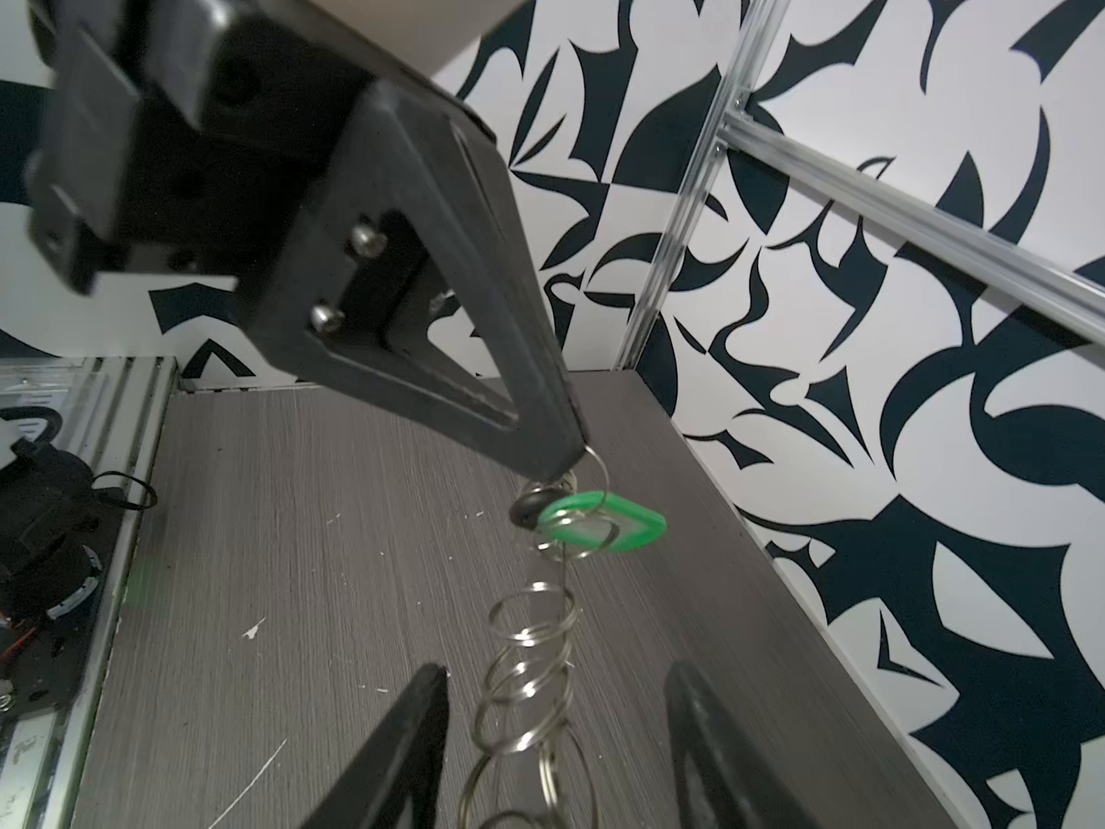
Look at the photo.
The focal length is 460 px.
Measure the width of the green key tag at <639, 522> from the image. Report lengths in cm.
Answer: 1.4 centimeters.
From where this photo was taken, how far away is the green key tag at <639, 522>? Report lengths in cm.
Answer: 12.4 centimeters.
